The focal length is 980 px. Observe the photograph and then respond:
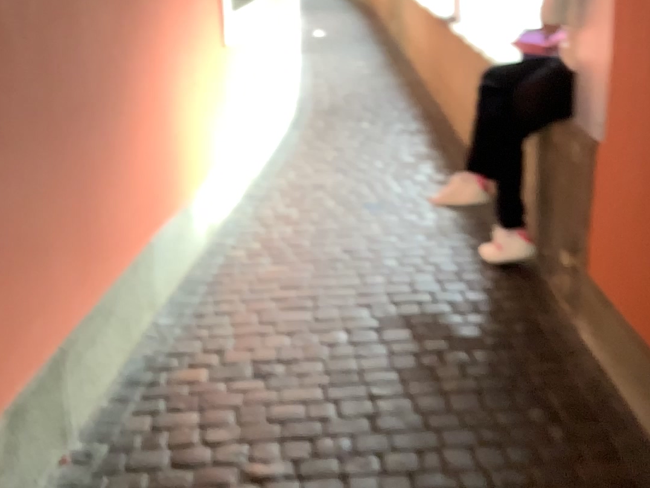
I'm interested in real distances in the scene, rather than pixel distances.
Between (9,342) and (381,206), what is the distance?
2647 millimetres

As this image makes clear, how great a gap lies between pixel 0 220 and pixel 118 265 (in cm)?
80

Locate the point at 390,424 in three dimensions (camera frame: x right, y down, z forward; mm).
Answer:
(179, 489, 2692)

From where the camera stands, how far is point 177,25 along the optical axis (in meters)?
3.47

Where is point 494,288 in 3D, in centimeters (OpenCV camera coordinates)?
(62, 16, 359)

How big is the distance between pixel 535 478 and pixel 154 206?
5.07 ft

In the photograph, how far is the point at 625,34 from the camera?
2.77 metres

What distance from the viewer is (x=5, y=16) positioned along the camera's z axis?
6.94 ft

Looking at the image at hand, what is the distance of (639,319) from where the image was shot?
2743mm

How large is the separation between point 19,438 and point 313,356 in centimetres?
108

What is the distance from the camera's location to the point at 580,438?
2584mm

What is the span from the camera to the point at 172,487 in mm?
2453

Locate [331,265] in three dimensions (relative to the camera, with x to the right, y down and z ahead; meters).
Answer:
(0.03, 0.08, 3.88)

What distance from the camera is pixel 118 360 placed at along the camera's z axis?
2884mm

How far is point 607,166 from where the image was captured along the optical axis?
117 inches

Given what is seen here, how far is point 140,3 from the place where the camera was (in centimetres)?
305
